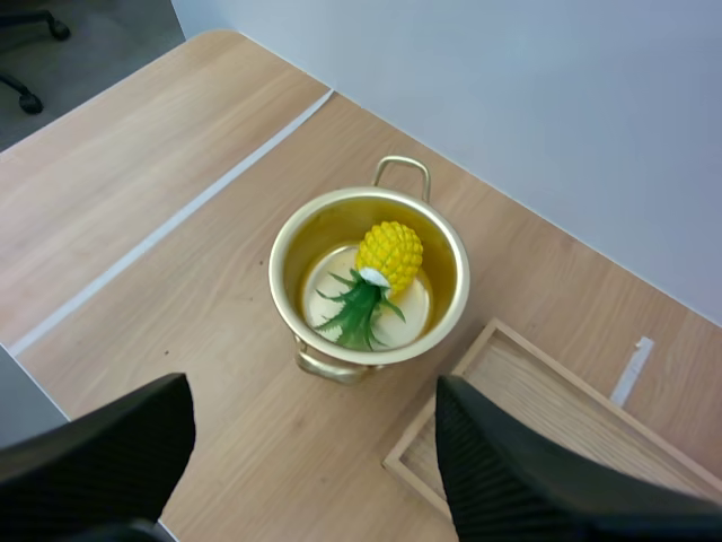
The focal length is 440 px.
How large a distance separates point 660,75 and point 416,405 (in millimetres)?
314

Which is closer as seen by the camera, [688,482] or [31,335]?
[688,482]

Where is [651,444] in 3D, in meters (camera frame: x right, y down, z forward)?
(0.237, 0.139, 0.357)

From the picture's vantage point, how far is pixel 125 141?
51.0 cm

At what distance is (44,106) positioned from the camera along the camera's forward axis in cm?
152.8

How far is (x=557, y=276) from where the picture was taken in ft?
1.468

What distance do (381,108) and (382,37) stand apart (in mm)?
91

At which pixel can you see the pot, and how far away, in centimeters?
[370,282], 38.2 centimeters

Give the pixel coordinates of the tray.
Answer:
(530, 424)

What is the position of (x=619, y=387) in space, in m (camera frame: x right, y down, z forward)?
(0.234, 0.103, 0.395)

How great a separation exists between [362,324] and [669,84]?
29.2 cm

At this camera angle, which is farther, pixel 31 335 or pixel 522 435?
pixel 31 335

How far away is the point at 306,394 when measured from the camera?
0.383 metres

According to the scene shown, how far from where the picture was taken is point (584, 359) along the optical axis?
16.03 inches

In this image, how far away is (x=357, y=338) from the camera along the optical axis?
37.1 cm

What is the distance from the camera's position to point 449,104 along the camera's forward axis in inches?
17.99

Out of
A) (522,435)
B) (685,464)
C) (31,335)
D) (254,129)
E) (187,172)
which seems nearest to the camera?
(522,435)

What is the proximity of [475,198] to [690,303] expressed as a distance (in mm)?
239

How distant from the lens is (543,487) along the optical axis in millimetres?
61
